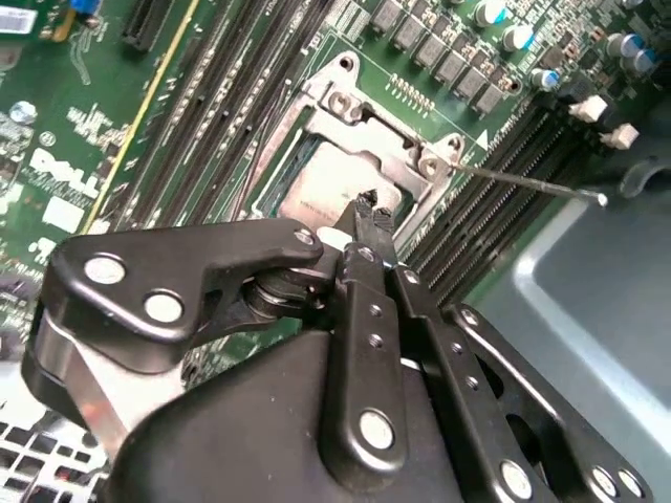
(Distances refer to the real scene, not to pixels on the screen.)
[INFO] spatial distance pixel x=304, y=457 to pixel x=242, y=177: 131 millimeters
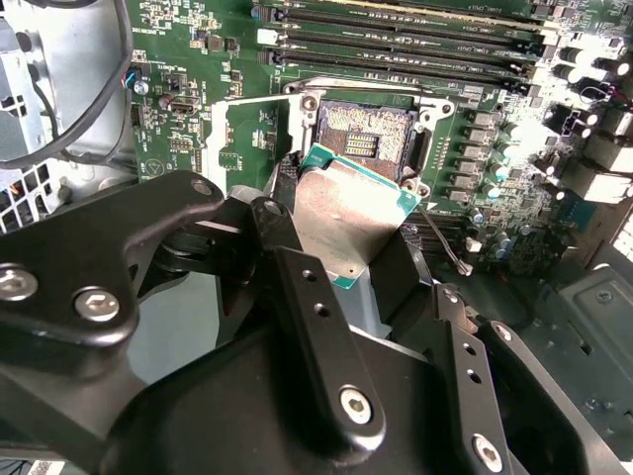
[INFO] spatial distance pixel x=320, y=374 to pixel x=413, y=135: 206 millimeters
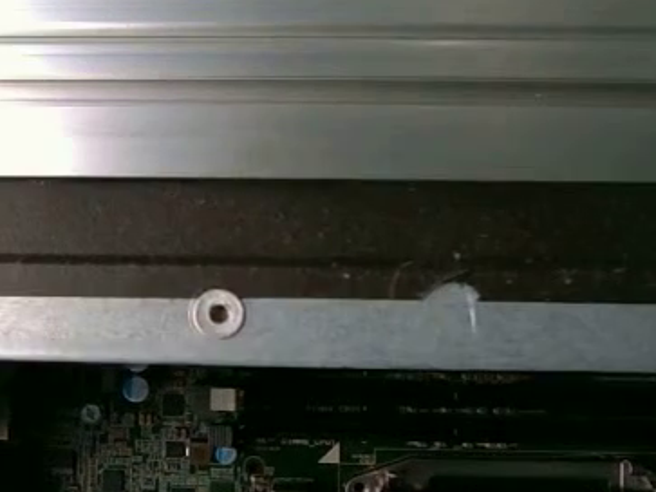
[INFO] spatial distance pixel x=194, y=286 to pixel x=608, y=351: 41 millimeters
